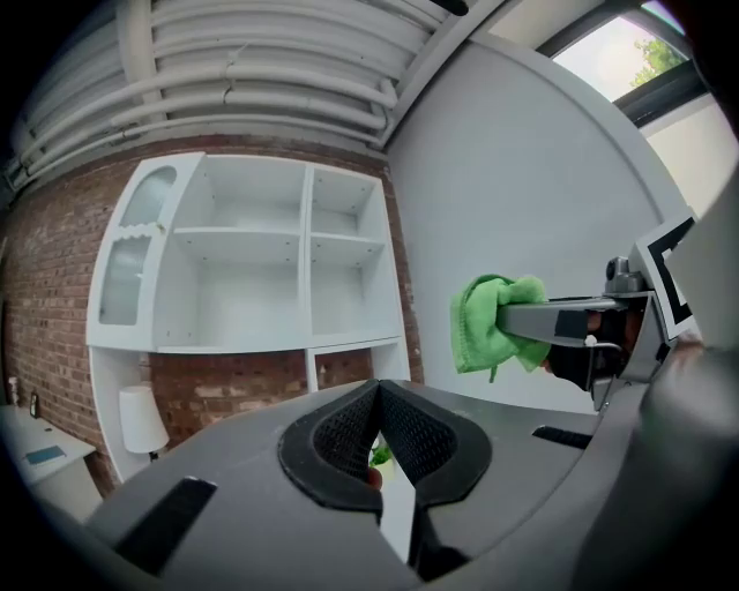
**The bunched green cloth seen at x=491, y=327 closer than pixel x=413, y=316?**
Yes

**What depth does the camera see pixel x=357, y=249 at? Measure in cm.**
Somewhere near 62.4 centimeters.

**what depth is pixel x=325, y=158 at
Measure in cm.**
95.5 centimeters, roughly.

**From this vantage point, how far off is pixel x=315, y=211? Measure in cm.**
Around 77.4 centimeters.

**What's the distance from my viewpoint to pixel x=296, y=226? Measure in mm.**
Roughly 707 millimeters.

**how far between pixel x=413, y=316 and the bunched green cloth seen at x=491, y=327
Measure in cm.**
Close to 83.7 centimeters.

